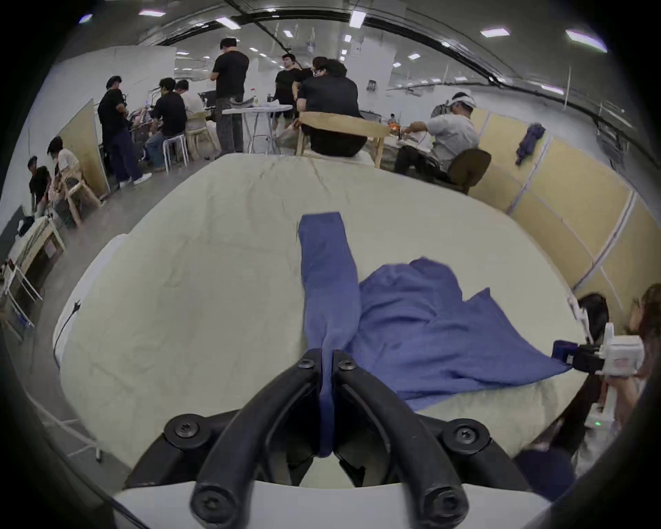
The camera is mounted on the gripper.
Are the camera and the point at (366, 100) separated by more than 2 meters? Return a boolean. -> True
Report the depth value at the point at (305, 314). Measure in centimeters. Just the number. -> 29.5
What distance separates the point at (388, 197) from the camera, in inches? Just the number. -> 26.3
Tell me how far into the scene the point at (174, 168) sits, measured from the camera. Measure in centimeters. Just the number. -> 182.7
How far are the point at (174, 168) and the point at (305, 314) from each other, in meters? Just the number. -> 2.863
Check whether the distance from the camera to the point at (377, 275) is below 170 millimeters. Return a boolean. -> False
